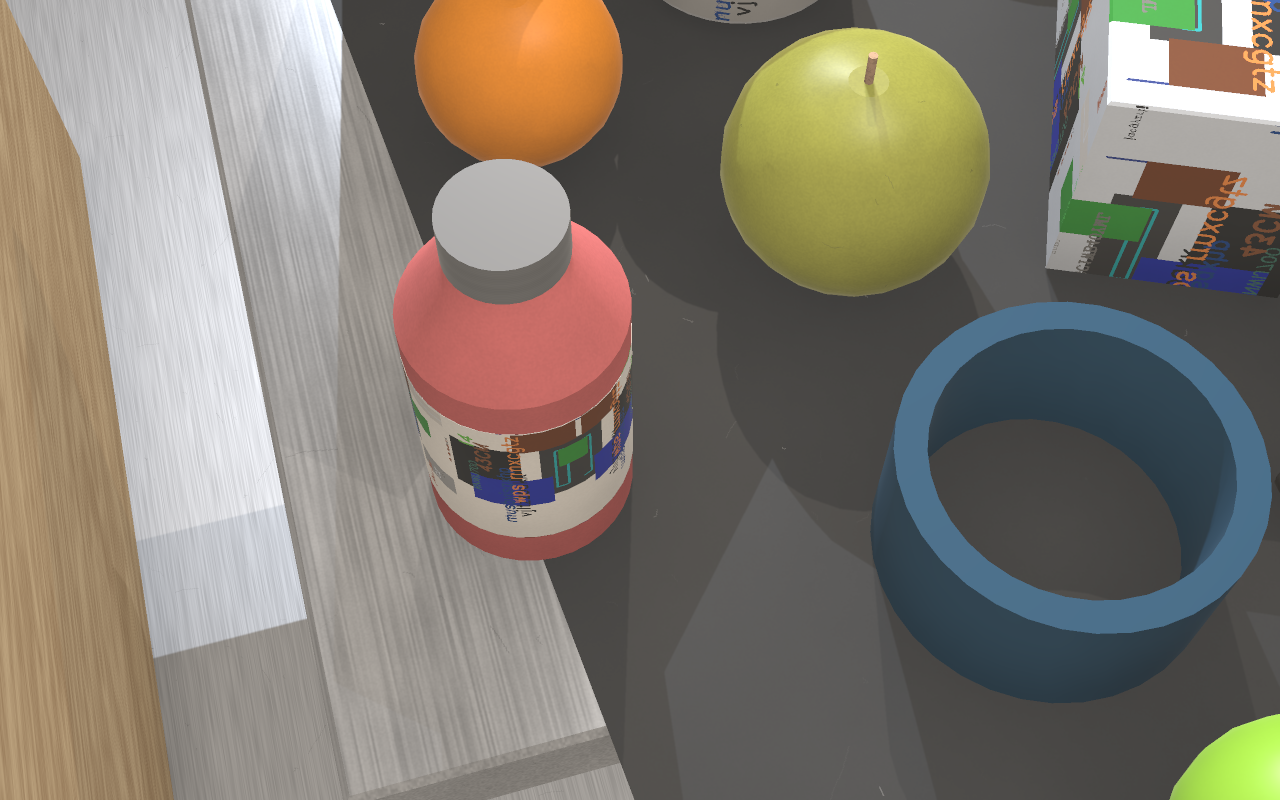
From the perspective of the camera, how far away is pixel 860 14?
0.55 m

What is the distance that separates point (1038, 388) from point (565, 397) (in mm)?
148

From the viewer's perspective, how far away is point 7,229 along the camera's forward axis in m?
1.09

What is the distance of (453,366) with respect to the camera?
373mm

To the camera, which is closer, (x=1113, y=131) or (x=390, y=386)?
(x=1113, y=131)

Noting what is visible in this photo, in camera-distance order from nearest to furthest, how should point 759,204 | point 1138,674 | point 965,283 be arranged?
point 1138,674
point 759,204
point 965,283

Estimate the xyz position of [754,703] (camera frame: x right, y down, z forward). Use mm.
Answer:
(30, 79, 427)

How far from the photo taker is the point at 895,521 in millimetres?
415

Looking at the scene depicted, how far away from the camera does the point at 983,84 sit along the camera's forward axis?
1.741 feet

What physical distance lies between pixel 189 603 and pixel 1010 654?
95.4 cm

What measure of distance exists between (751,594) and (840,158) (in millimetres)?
118

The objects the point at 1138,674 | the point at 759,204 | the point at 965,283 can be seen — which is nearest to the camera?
the point at 1138,674

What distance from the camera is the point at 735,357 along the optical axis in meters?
0.48

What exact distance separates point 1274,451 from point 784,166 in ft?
0.53

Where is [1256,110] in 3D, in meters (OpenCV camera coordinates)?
(0.160, -0.075, 0.427)

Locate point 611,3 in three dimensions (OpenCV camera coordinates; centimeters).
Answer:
(-0.9, -13.2, 54.8)

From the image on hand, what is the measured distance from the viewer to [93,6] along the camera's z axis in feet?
5.10

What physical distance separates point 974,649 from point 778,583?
5.7 centimetres

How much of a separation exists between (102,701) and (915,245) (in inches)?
29.51

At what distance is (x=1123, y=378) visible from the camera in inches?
17.28

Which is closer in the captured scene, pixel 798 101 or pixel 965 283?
pixel 798 101

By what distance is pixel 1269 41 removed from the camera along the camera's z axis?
1.440ft

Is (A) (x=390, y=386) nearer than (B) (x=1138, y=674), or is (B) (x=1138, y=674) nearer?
(B) (x=1138, y=674)
